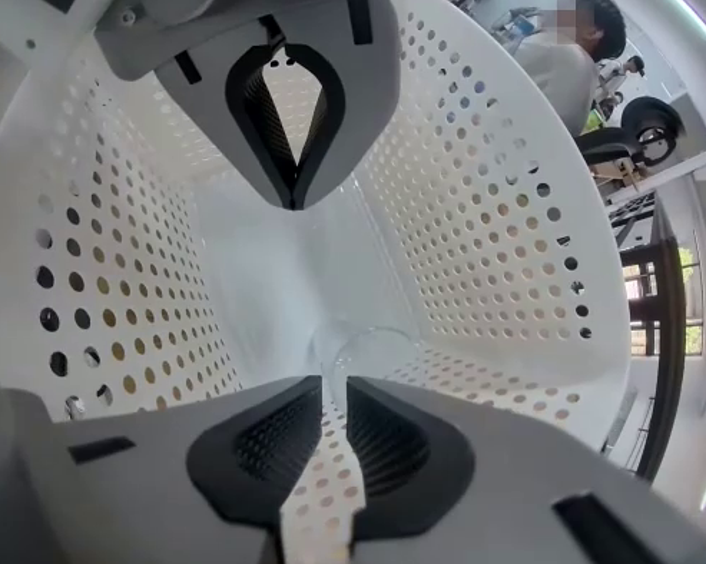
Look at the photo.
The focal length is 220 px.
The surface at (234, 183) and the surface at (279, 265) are 0.122 meters apart.
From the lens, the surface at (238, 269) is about 0.233 meters away.
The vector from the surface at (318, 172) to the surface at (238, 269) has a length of 0.177 meters.
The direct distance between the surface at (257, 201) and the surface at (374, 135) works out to 0.205 meters.
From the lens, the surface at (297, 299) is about 0.256 meters away.
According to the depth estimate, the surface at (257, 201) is 0.245 meters from the camera.
